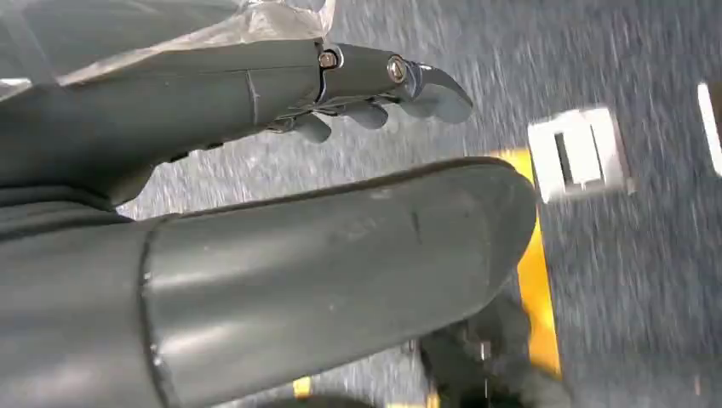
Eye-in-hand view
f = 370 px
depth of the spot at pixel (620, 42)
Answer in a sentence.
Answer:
The z-distance from the camera to the spot at pixel (620, 42) is 40.9 cm.
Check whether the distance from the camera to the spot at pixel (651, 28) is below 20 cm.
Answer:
no
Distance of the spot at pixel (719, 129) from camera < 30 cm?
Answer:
no
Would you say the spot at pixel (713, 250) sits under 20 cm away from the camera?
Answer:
no
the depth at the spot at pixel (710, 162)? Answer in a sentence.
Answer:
Seen from the camera, the spot at pixel (710, 162) lies at a depth of 40.6 cm.
